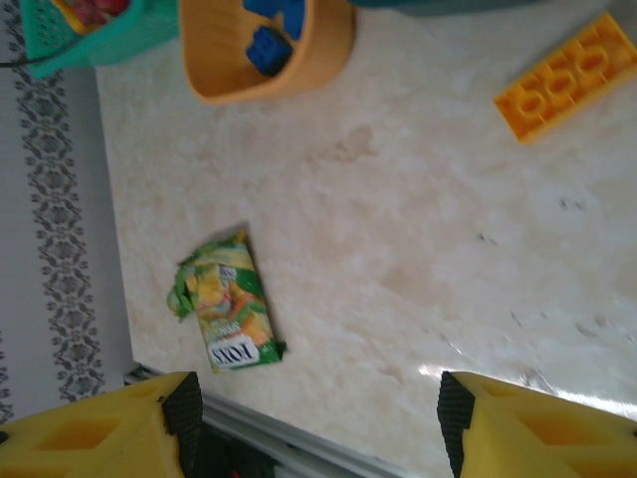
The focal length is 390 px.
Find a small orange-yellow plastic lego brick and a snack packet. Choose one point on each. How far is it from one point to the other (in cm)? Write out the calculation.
Small orange-yellow plastic lego brick: pixel (595, 60), depth ≈ 19.6 cm
Snack packet: pixel (217, 284), depth ≈ 43.4 cm
Gap across the image ≈ 28.8 cm
Depth gap = 43.4 - 19.6 = 23.8 cm
Straight-line distance = sqrt(gap across the image^2 + depth gap^2) = sqrt(28.8^2 + 23.8^2) = 37.4 cm
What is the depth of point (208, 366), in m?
0.521
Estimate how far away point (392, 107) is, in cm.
29.7
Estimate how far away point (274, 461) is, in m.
0.452
